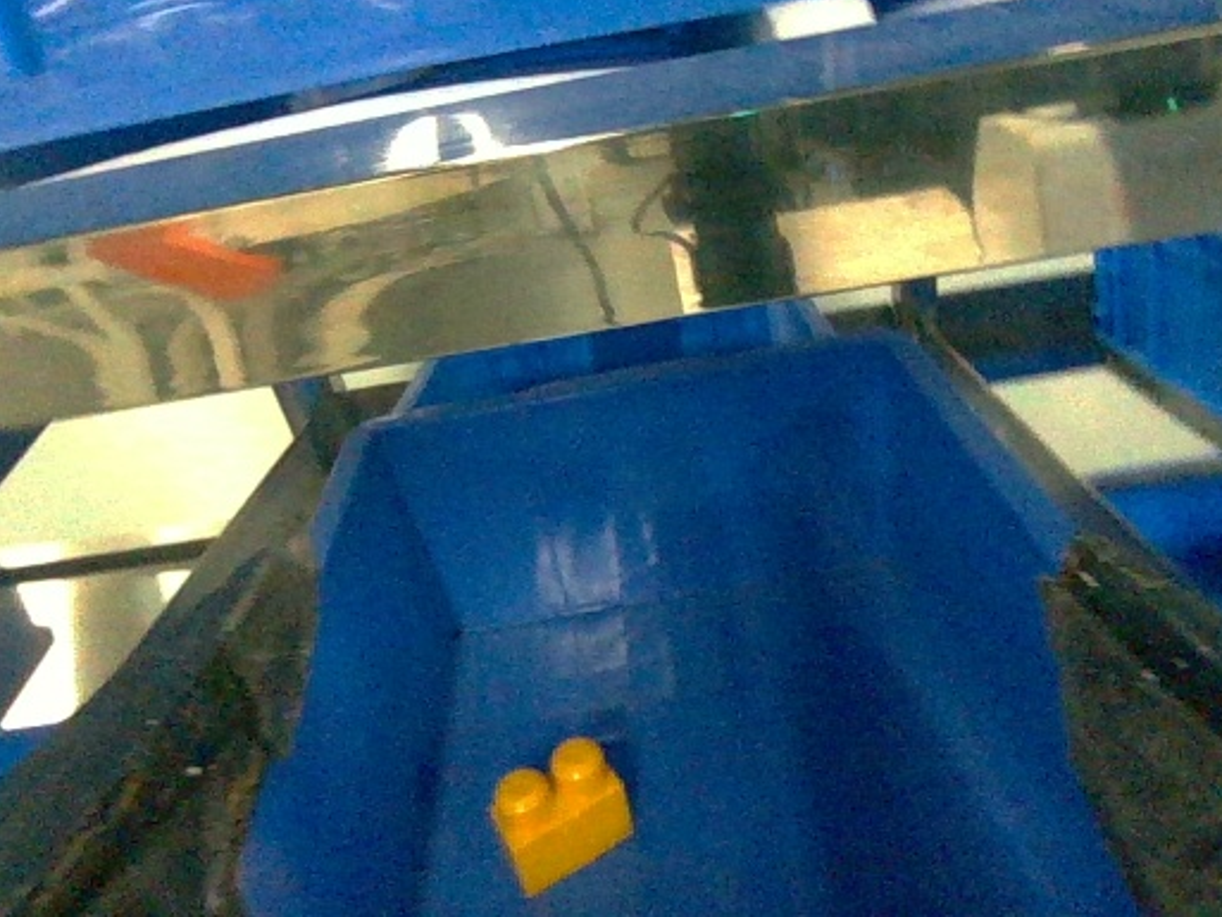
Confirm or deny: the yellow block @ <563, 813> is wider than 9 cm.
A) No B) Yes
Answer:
A
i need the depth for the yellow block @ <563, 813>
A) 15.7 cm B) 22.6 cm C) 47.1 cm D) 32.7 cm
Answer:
C
